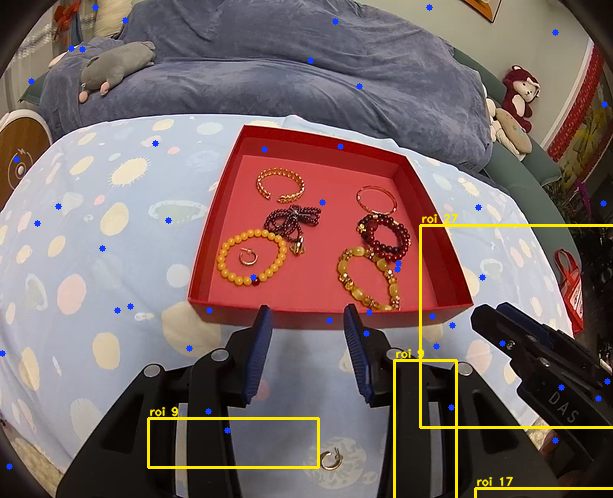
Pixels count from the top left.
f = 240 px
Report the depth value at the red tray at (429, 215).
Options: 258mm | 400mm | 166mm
258mm

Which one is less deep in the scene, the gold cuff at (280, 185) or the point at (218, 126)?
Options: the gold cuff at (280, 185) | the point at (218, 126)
the gold cuff at (280, 185)

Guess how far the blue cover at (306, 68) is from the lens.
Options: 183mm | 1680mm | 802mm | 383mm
802mm

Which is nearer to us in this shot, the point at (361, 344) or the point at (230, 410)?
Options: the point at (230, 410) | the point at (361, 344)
the point at (361, 344)

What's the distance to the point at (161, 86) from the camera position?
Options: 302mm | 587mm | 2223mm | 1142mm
587mm

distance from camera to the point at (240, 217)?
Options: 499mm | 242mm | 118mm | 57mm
242mm

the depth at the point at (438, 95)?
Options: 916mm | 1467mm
916mm

